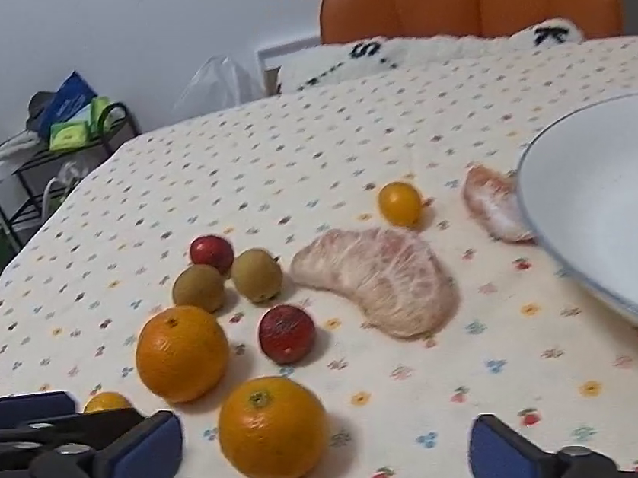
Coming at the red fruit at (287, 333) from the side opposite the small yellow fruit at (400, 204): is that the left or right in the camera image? Left.
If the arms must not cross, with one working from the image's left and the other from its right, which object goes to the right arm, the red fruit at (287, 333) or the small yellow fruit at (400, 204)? The small yellow fruit.
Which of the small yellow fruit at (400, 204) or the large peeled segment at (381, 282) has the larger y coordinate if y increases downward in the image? The large peeled segment.
